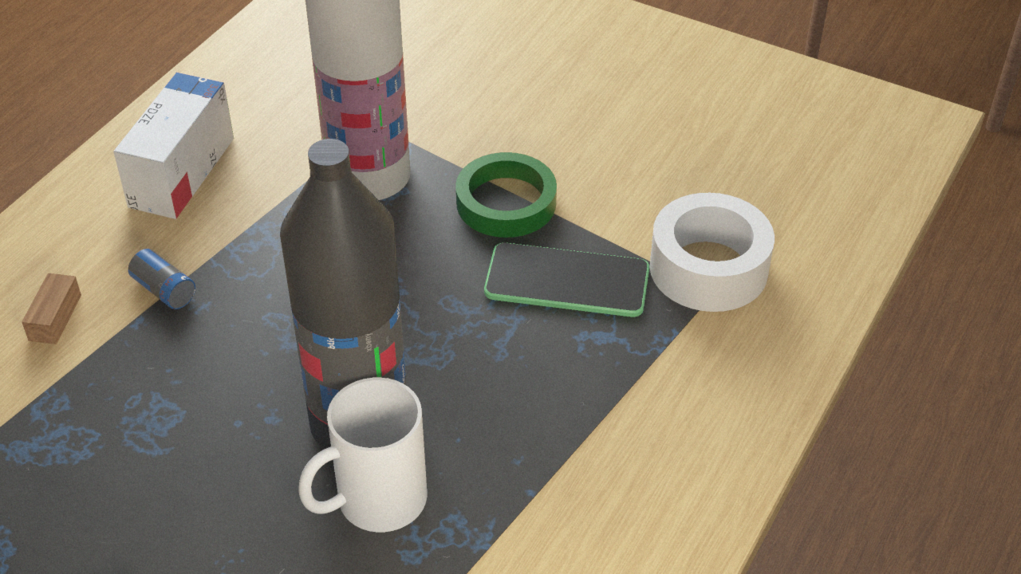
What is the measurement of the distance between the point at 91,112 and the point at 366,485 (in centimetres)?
186.2

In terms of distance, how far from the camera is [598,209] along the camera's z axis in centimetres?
148.1

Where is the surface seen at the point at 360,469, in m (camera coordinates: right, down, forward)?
(-0.119, 0.145, 1.147)

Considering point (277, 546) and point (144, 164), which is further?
point (144, 164)

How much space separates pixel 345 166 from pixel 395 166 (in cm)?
40.6

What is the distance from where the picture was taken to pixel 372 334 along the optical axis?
115.4cm

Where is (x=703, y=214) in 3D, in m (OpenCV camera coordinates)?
(0.188, -0.071, 1.420)

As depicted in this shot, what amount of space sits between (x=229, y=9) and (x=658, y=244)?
75.04 inches

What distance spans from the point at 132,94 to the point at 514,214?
1626mm

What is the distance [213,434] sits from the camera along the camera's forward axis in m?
1.277

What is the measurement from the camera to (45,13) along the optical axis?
3.037 m

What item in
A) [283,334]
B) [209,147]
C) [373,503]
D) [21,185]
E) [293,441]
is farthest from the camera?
[21,185]

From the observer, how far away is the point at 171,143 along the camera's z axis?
1.434 meters

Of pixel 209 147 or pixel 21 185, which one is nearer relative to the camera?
pixel 209 147

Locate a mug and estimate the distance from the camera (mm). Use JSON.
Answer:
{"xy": [372, 473], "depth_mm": 1148}

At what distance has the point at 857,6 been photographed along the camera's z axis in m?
3.060

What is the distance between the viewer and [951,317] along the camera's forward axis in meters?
2.440

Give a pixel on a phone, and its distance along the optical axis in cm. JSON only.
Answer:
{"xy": [567, 279], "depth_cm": 139.8}

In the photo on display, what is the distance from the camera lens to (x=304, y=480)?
3.756 ft
